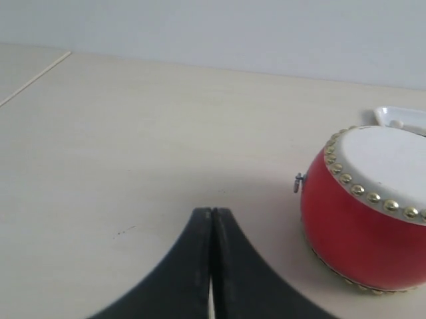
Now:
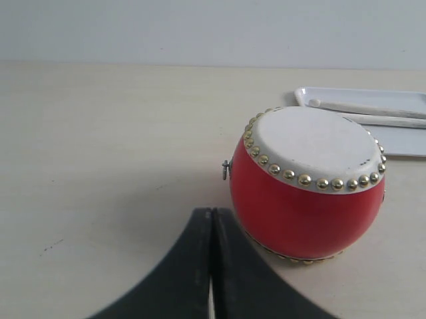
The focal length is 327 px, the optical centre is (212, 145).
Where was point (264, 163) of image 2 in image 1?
[346, 182]
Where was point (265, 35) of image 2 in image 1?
[348, 49]
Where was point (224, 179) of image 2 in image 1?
[295, 192]
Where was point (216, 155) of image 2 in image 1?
[288, 168]
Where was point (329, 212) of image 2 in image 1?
[413, 244]
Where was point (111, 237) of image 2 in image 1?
[180, 229]
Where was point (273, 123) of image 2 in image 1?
[359, 141]
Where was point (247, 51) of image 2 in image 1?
[326, 63]
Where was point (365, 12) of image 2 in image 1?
out of view
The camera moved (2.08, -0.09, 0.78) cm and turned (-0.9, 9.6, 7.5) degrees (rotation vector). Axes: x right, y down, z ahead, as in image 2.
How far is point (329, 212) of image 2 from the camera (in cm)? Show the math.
In image 1: (413, 244)
Lens distortion: small
Corrected for the turn = (413, 244) rotated by (0.9, -9.6, -7.5) degrees = (353, 209)
Shift in x = 353 − 329 = 24 px
Pixels from centre = 353 − 212 = 141 px
Depth = (focal length × move right − pixels from centre × move ahead) / shift = (327 × 2.08 − 141 × 0.78) / 24 = (680.16 − 109.98) / 24 = 570.18 / 24 = 23.8 cm
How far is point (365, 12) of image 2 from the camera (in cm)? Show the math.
In image 1: out of view, so can't triangulate
Depth by eye ≈ 65.1 cm
